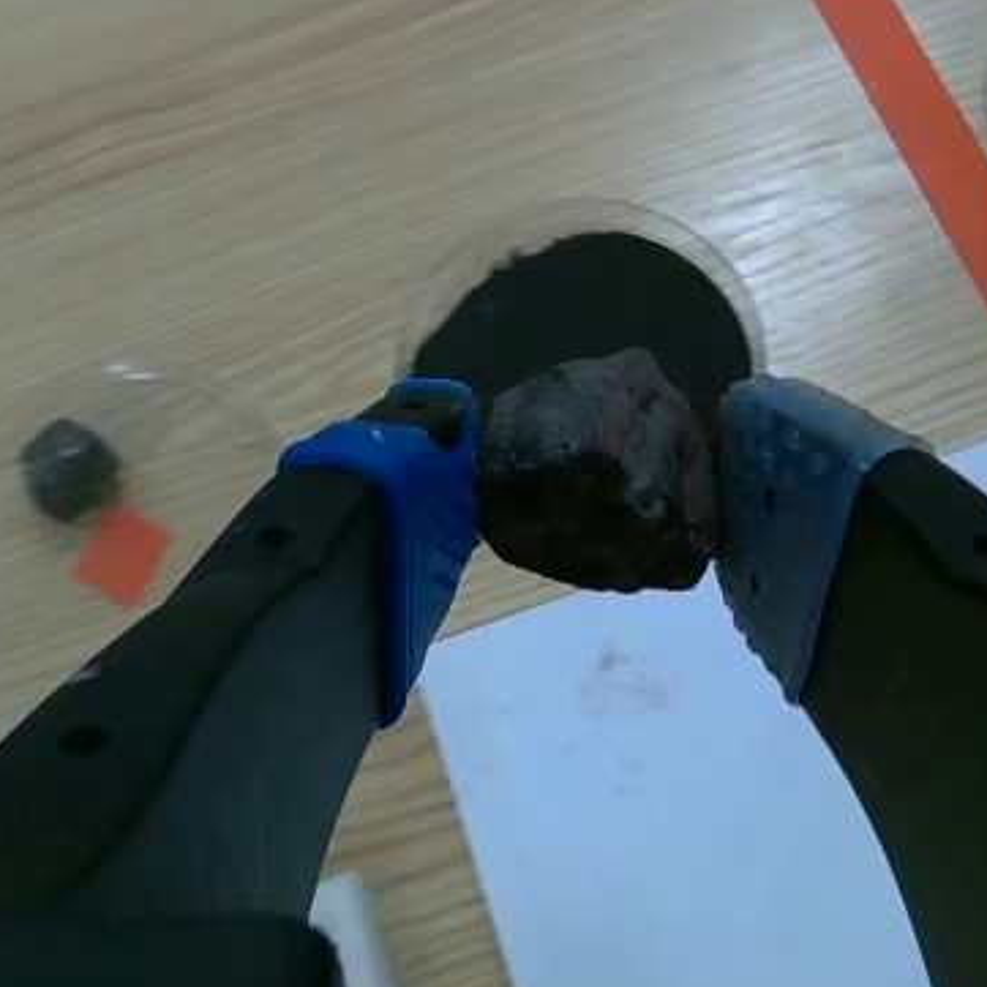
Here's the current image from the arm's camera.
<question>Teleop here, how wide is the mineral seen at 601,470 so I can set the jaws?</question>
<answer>approx. 3.1 cm</answer>
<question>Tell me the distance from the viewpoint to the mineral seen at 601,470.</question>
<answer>approx. 12.9 cm</answer>
